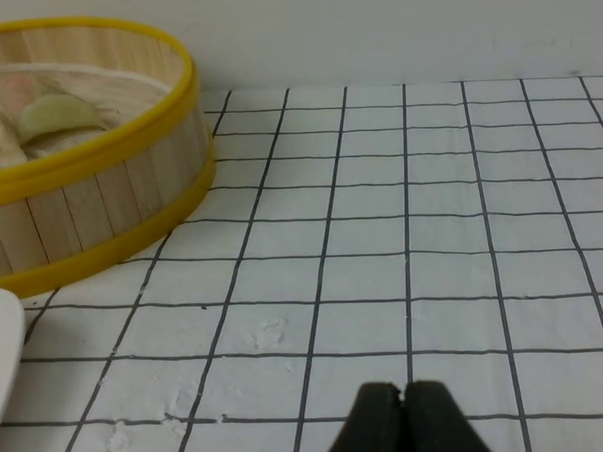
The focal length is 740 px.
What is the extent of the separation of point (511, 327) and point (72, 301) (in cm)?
23.2

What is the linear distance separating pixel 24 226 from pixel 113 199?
0.155 feet

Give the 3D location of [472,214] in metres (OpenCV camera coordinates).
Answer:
(0.104, -0.007, 0.446)

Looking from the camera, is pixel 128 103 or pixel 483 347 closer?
pixel 483 347

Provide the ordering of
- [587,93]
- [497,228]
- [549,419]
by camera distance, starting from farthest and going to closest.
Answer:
[587,93]
[497,228]
[549,419]

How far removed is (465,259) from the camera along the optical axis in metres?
0.41

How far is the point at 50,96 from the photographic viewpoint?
0.49 metres

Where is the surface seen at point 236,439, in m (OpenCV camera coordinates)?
(-0.027, 0.091, 0.317)

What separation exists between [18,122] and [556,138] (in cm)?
35.9

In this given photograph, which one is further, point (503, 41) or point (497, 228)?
point (503, 41)

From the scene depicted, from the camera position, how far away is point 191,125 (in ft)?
1.49

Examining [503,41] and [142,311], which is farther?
[503,41]

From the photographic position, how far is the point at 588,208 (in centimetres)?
44.2

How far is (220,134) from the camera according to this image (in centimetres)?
56.1

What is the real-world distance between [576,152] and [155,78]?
308 millimetres

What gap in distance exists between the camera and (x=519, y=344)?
13.78 inches

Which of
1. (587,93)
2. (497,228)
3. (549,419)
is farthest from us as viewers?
(587,93)

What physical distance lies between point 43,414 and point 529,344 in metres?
0.23

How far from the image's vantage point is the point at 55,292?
417 millimetres

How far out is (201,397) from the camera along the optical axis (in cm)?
34.0

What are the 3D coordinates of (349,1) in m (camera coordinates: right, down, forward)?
(0.038, -0.176, 0.580)

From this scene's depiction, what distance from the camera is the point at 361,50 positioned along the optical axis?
602mm

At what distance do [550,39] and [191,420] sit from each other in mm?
427
